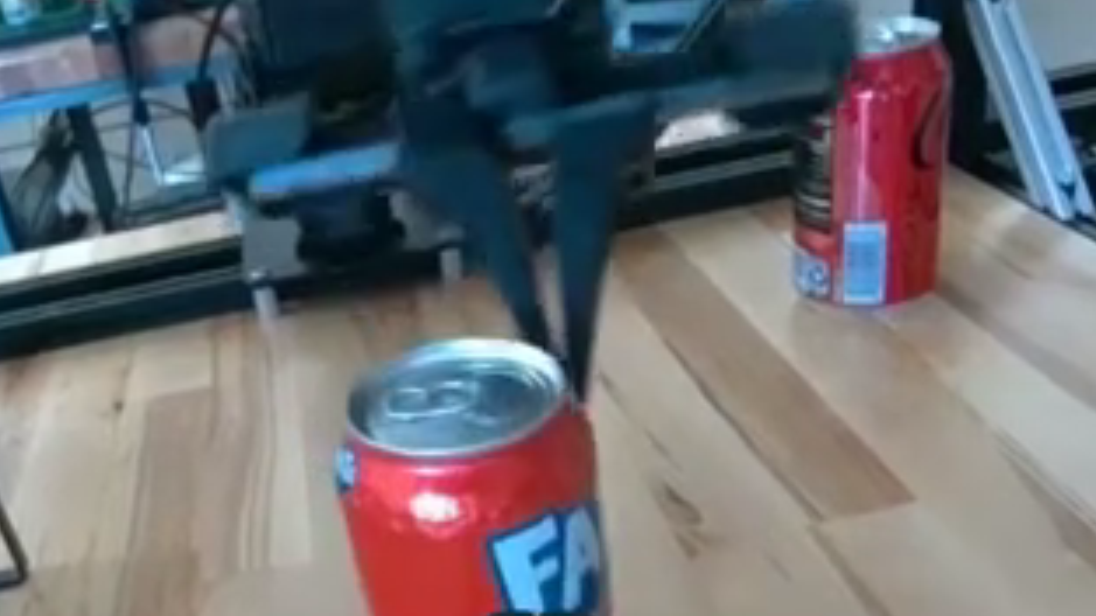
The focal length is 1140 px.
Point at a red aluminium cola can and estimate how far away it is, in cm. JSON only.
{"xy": [870, 145], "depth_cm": 48.9}
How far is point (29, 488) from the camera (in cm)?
52.3
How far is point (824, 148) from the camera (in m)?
0.501
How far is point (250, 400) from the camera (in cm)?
56.0
